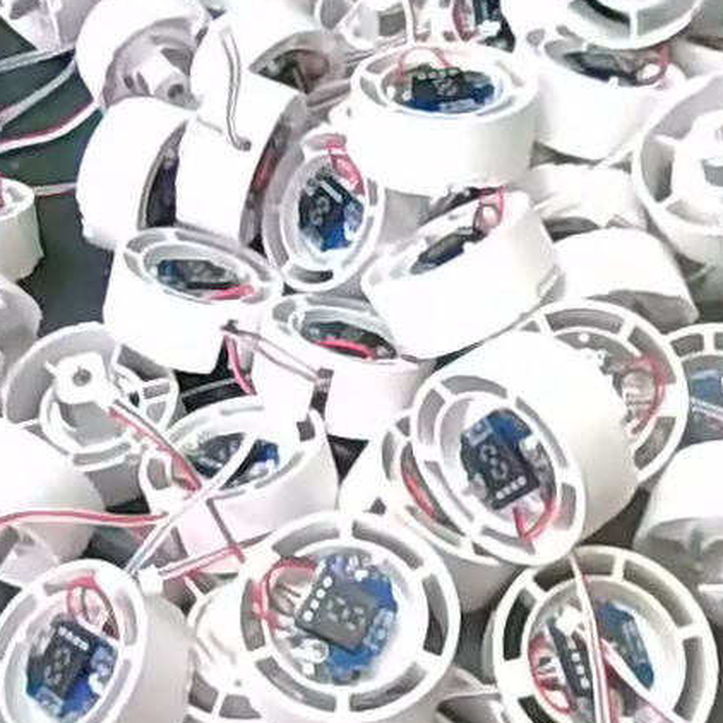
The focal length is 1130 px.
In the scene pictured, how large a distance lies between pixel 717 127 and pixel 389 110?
3.65 inches

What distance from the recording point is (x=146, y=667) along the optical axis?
0.273 m

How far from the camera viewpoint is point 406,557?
280mm

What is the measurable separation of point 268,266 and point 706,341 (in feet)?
0.460

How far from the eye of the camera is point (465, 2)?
428 mm

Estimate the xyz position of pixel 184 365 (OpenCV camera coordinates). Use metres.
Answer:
(-0.056, 0.001, 0.350)

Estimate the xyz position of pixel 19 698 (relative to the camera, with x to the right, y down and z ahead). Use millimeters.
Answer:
(-89, 87, 288)

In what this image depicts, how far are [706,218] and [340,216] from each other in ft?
0.364

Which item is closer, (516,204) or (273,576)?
(273,576)

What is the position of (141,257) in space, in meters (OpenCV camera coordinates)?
(-0.070, -0.033, 0.353)

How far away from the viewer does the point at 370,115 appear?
12.91 inches

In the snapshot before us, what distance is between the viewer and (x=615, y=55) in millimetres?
369

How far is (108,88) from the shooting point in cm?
41.6

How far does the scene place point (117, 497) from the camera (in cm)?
32.5

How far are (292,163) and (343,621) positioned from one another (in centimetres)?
17.2

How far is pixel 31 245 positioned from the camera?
382mm

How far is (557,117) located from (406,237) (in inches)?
2.34

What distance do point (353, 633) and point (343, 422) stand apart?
0.073 metres

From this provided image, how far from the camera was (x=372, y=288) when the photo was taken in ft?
1.092
